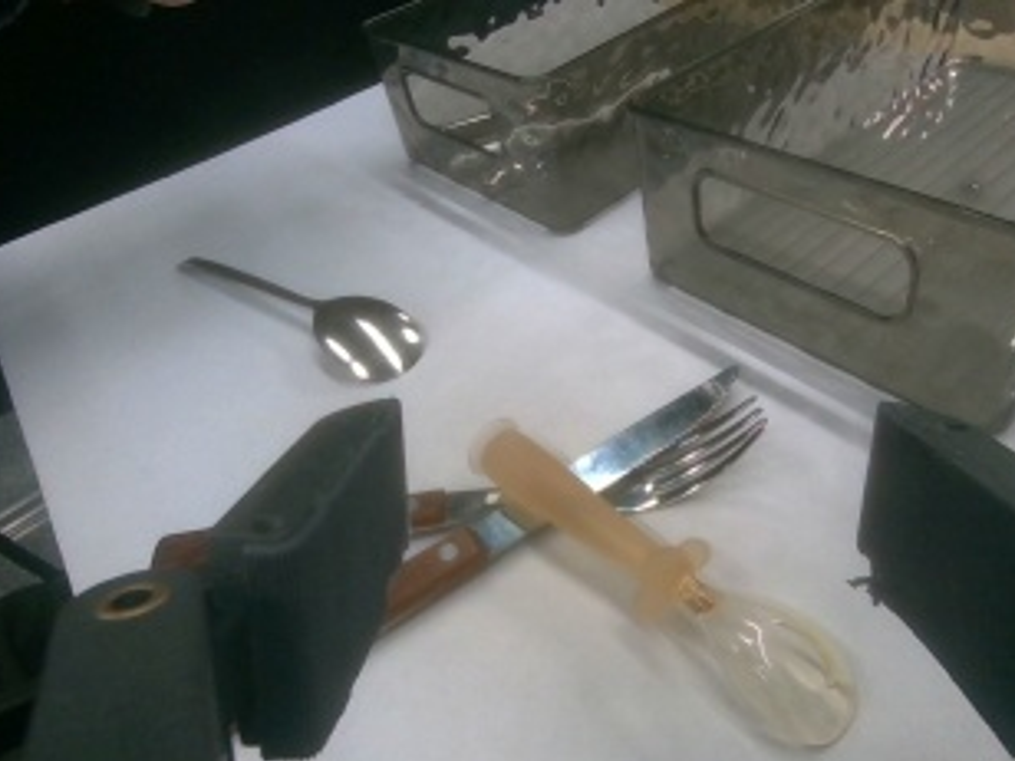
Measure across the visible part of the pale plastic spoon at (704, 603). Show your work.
Real size ≈ 12.8 cm
Endpoints: (505, 424), (846, 730)
Apparent size = √((846 − 505)² + (730 − 424)²) = 458 px
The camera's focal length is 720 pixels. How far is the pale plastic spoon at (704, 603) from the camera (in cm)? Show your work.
Distance = focal length × real size / apparent size = 720 × 12.8 / 458 = 20.1 cm
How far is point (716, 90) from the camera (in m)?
0.288
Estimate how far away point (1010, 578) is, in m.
0.072
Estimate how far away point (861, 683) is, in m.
0.179
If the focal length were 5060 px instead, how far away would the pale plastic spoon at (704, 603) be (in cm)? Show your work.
Distance = focal length × real size / apparent size = 5060 × 12.8 / 458 = 141.4 cm
